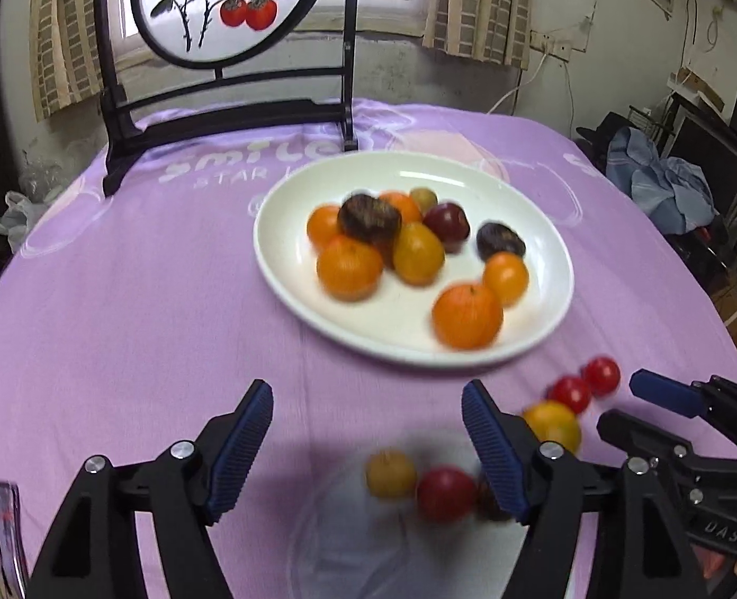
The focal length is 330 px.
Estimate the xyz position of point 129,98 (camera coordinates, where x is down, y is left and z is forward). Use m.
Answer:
(-0.683, 0.804, 0.716)

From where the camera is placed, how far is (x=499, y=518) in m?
0.136

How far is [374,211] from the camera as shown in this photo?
20.5cm

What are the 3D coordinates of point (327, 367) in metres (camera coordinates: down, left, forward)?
(0.041, 0.025, 0.193)

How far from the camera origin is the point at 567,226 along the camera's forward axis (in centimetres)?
30.7

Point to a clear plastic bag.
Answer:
(371,553)

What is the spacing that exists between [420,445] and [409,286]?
0.373 ft

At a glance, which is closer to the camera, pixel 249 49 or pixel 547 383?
pixel 547 383

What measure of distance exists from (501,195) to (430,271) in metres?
0.151

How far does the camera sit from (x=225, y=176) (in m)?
0.325

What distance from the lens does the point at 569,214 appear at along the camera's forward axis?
324 mm

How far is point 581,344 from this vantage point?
0.704ft

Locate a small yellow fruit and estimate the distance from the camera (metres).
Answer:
[389, 473], 0.138 metres

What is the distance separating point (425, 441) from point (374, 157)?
276 mm

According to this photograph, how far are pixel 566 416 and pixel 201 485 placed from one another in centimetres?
16.9

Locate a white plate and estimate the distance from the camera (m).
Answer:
(286,267), 0.224 m

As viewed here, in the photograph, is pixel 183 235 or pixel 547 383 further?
pixel 183 235

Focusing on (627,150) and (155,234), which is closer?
(155,234)

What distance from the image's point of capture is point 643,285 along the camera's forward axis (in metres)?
0.261

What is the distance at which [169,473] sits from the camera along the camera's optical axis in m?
0.061
